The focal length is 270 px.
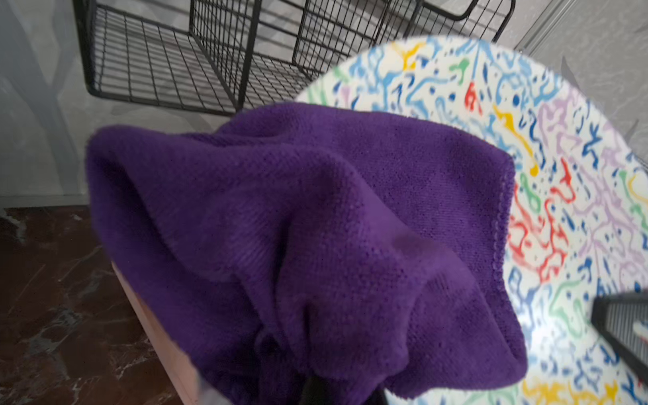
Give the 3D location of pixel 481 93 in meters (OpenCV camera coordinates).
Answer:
(0.083, -0.053, 0.136)

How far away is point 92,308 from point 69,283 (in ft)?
0.141

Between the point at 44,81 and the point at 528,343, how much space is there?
50.2 centimetres

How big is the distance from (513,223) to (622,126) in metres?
0.626

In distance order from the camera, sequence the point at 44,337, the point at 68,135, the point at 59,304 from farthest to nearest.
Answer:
the point at 68,135
the point at 59,304
the point at 44,337

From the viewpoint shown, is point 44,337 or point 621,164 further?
point 44,337

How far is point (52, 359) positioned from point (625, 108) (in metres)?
0.944

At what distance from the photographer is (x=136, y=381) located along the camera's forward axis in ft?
1.002

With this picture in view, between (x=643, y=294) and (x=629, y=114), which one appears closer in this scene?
(x=643, y=294)

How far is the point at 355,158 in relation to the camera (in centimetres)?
10.6

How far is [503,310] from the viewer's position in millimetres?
100

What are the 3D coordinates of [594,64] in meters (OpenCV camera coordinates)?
(0.556, -0.266, 0.517)

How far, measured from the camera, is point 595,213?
0.138 meters

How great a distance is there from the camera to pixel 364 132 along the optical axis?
10.9 cm

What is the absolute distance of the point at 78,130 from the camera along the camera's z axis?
1.245 feet

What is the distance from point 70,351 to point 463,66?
0.438 meters

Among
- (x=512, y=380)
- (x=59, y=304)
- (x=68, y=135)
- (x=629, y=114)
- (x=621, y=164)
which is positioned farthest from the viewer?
(x=629, y=114)

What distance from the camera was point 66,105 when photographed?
0.355 m

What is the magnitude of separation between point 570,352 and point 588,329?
1.7cm

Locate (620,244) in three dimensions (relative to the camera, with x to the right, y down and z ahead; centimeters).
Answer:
(16.6, 2.2, 13.6)

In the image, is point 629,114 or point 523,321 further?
point 629,114

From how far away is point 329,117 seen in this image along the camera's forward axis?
0.342ft

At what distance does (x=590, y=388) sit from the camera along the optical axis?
0.122 metres
